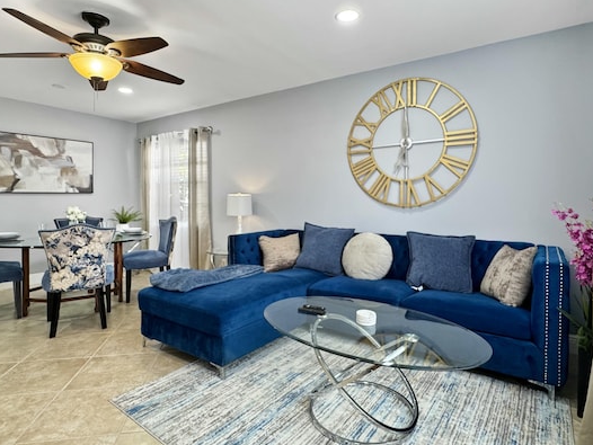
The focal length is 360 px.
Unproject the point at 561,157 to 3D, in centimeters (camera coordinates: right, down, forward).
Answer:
(207, -51, 281)

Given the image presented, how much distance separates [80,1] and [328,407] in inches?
118

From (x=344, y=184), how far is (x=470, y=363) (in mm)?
2574

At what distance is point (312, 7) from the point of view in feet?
7.99

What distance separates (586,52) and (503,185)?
1122 mm

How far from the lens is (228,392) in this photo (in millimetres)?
2273

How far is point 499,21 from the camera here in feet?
8.65

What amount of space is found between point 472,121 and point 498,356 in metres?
1.94

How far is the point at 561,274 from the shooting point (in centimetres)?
216

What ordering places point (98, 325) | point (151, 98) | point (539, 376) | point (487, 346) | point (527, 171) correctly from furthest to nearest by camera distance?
point (151, 98) > point (98, 325) > point (527, 171) > point (539, 376) > point (487, 346)

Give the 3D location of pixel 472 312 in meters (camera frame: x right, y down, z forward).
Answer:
(1.18, 0.60, 2.44)

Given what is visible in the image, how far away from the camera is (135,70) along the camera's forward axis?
2.84 meters

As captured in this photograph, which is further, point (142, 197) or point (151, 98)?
point (142, 197)

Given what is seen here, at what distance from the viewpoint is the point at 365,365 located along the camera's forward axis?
244cm

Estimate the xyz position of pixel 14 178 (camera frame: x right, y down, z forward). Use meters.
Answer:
(-3.70, -0.58, 4.72)

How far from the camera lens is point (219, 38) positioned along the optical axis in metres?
2.93

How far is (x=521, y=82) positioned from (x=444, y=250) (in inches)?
59.9

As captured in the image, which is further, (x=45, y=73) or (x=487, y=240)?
(x=45, y=73)

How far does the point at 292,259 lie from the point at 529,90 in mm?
2596

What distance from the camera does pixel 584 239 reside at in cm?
200

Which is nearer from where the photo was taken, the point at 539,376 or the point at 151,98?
the point at 539,376

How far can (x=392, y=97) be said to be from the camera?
355cm

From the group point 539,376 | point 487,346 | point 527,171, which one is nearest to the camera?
point 487,346
